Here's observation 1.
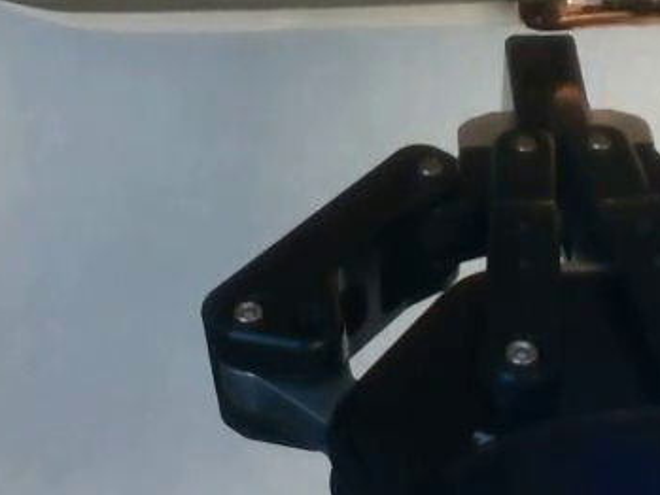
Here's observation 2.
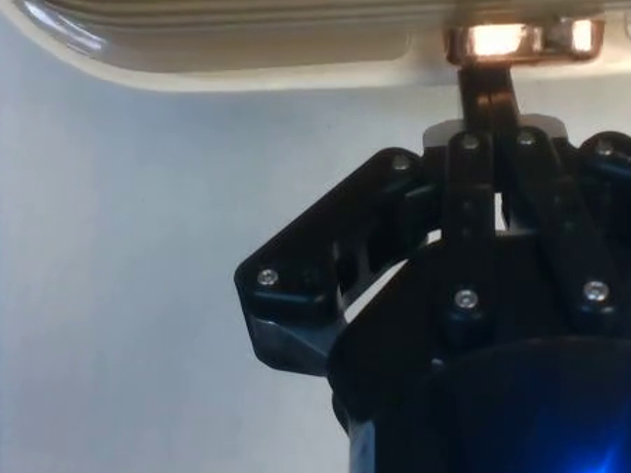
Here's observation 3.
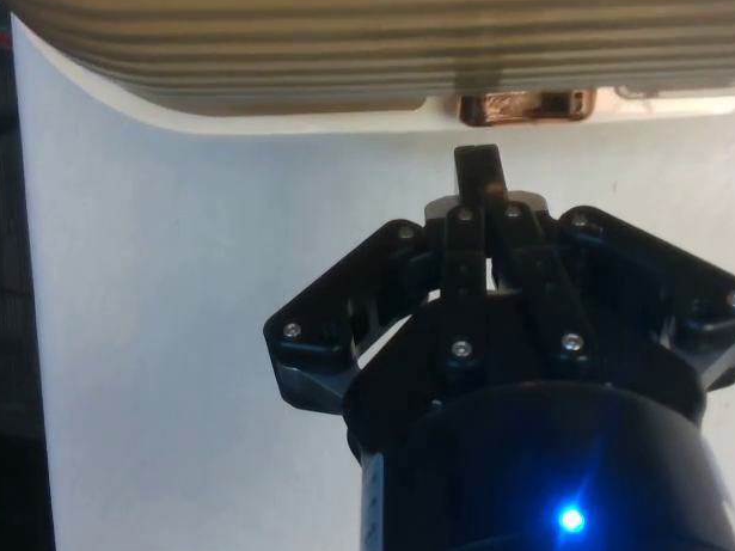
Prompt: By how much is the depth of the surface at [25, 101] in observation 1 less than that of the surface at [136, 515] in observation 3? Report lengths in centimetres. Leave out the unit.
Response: 7.6

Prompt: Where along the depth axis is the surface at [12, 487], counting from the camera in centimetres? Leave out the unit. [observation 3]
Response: 159.1

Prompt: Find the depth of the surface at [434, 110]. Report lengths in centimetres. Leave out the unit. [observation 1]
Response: 42.1

